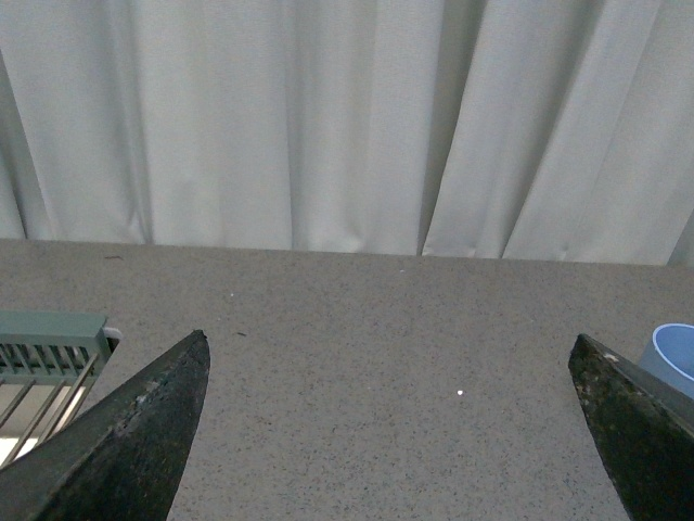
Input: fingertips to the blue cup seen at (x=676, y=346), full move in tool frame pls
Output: right by 11.6 inches, down by 7.7 inches, forward by 8.9 inches
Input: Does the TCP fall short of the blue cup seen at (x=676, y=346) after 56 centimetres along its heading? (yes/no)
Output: no
